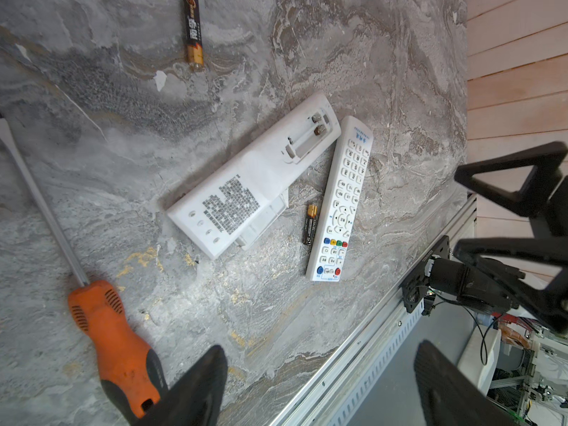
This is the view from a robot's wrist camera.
Q1. how long the white remote control located at <354, 142> is?
A1. Roughly 7.1 inches.

Q2. Which sits in front relative to the camera, the white remote control located at <354, 142> or the screwdriver?
A2. The screwdriver.

